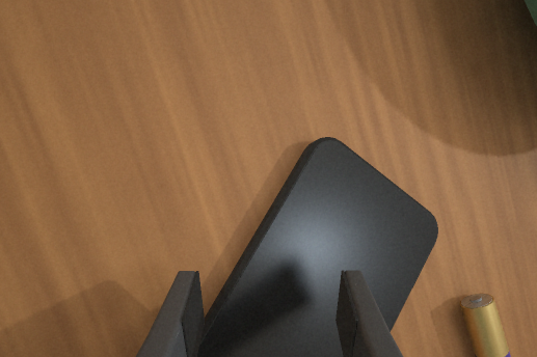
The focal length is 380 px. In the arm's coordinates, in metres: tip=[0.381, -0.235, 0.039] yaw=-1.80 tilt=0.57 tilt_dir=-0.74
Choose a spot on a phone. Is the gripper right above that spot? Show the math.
Phone: at (285, 324)
Spot straight below the gripper: (260, 289)
Error right in the picture ≈ 0.009 m
Error up in the picture ≈ -0.012 m
Picture right, in the arm's axes = (cos(yaw), sin(yaw)) = (cos(-1.80), sin(-1.80)) = (-0.227, -0.974)
Picture up, in the arm's axes = (-sin(yaw), cos(yaw)) = (0.974, -0.227)
Move = error right × picture right + error up × picture up = 0.009 × (-0.227, -0.974) + (-0.012) × (0.974, -0.227) = (-0.014, -0.006) m
Target = tip + move = (0.381, -0.235) + (-0.014, -0.006) = (0.367, -0.241) m
Distance to move = √((-0.014)² + (-0.006)²) = 0.015 m
Lined up (within 0.02 m)? 0.015 < 0.02, so yes
